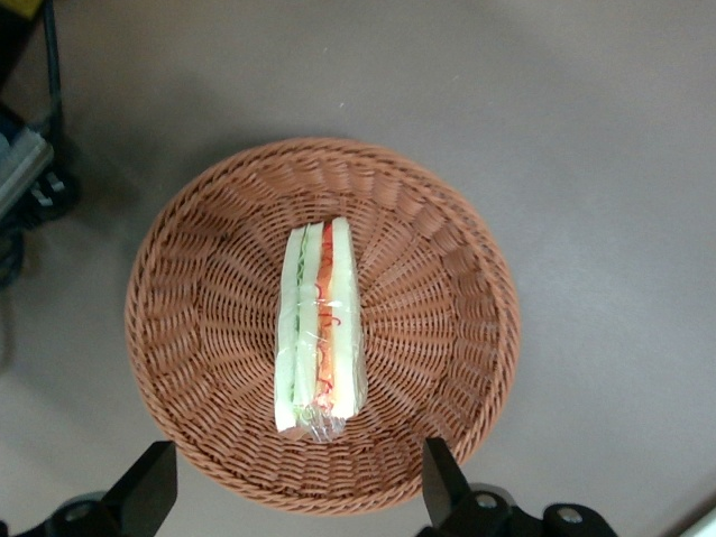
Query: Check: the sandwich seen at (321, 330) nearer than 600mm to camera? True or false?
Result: True
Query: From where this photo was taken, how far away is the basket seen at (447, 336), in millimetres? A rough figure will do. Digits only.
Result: 362
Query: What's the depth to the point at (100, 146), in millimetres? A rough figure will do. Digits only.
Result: 358
